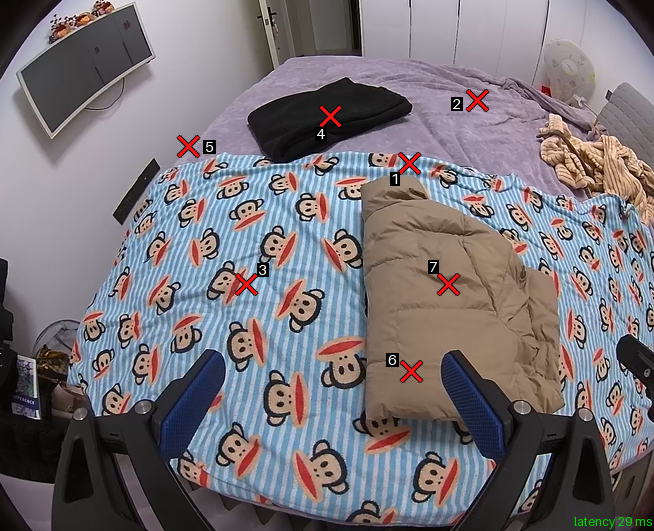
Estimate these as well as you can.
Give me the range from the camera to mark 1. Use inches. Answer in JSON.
{"answer_in": 22.1}
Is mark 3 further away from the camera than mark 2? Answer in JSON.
{"answer": false}
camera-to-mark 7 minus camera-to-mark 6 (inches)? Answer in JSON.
{"answer_in": 1.7}
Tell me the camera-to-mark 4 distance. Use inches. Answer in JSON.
{"answer_in": 24.4}
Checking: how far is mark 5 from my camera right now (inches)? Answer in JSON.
{"answer_in": 54.8}
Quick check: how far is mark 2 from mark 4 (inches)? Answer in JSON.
{"answer_in": 28.1}
